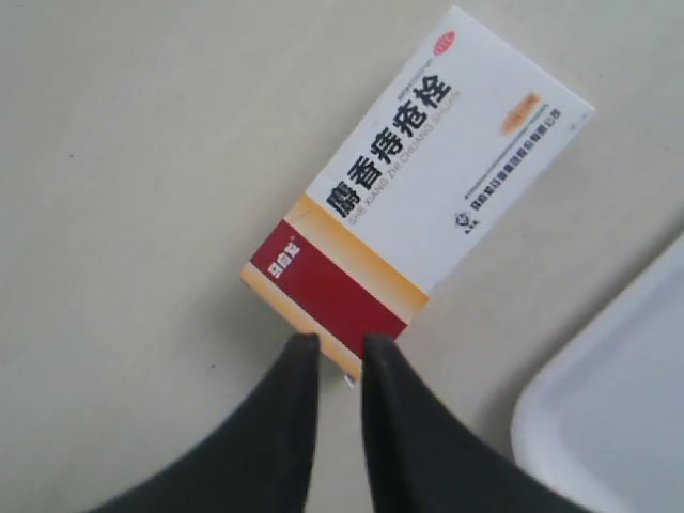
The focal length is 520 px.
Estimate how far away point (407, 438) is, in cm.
7.6
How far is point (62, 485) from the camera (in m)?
0.254
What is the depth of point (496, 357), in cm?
21.3
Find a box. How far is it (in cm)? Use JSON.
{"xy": [413, 192], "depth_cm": 18.6}
